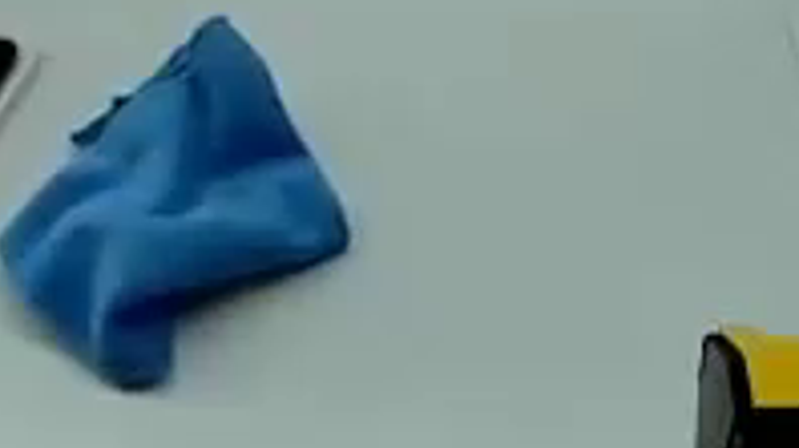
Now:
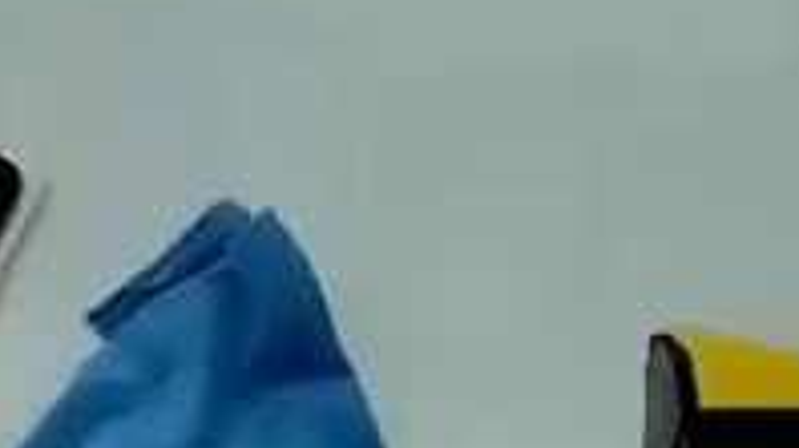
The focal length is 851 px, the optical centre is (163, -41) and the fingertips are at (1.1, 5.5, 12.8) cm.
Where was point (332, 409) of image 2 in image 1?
[293, 180]
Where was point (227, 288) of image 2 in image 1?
[194, 84]
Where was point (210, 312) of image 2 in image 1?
[179, 105]
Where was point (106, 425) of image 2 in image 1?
[86, 200]
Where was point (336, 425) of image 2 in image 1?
[297, 192]
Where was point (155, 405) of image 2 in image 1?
[129, 180]
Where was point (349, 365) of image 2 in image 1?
[305, 147]
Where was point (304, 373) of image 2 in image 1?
[265, 156]
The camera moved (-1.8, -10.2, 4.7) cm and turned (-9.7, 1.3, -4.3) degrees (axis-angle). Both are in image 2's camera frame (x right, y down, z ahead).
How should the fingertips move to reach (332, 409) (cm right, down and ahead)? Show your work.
Same point in image 1: (293, 180)
Lens distortion: too large to triangulate
Depth by eye ≈ 21.5 cm
Right of the camera ≈ 4.8 cm
Down from the camera ≈ 12.9 cm
From the fingertips = (right, down, depth) − fingertips = (4.8, 12.9, 21.5) − (1.1, 5.5, 12.8) = (3.7, 7.4, 8.7) cm
Would closing now pinch that exact spot? no
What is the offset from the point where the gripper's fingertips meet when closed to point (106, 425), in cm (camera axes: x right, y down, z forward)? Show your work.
Same point in image 1: (86, 200)
Lens distortion: too large to triangulate
Depth by eye ≈ 21.1 cm
Right of the camera ≈ -1.6 cm
Down from the camera ≈ 13.0 cm
From the fingertips = (right, down, depth) − fingertips = (-1.6, 13.0, 21.1) − (1.1, 5.5, 12.8) = (-2.7, 7.5, 8.3) cm
Would closing now pinch that exact spot? no
